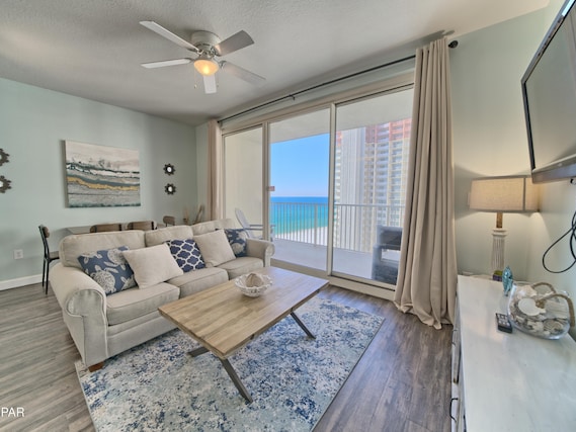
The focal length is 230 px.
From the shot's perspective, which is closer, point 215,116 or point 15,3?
point 15,3

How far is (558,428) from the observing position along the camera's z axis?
0.65 metres

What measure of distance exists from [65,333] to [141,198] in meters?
2.45

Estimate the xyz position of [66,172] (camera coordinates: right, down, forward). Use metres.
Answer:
(-3.16, -0.62, 3.05)

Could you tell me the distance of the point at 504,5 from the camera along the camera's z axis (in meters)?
1.83

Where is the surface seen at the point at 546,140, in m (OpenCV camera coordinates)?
(1.32, -0.39, 1.26)

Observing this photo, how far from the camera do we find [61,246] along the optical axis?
70.3 inches

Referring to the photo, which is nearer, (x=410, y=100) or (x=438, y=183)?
(x=438, y=183)

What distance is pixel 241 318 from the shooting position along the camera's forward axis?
1.37 m

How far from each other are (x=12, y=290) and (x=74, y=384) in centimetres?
242

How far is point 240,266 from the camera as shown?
2.50m

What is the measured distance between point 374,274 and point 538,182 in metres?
1.93

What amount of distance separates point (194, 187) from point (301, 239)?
2.49 metres

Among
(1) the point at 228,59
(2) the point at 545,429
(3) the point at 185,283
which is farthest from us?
(1) the point at 228,59

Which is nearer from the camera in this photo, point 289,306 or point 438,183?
point 289,306

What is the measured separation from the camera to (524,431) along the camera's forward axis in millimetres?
644

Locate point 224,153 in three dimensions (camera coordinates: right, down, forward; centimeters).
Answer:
(-125, -121, 434)

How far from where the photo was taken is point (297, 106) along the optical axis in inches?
127

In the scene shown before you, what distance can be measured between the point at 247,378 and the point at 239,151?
4.03 meters

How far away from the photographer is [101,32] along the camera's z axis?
1.90 m

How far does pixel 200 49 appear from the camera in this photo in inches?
78.2

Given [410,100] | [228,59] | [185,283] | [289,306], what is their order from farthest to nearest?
[410,100] > [228,59] > [185,283] > [289,306]

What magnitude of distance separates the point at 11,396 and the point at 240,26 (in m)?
3.03
